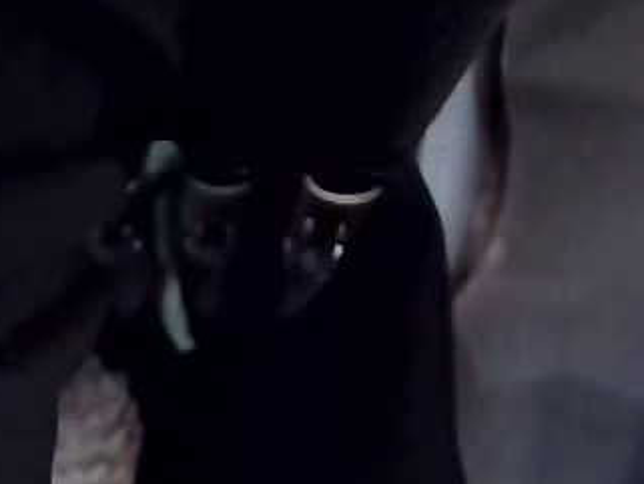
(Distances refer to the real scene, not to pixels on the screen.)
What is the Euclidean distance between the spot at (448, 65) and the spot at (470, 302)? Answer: 3 in
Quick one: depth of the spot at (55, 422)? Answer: 2 in
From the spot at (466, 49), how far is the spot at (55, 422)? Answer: 2 in
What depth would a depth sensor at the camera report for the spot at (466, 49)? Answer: 3 in
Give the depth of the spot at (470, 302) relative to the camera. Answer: 6 in
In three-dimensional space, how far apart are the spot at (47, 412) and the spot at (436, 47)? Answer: 2 in
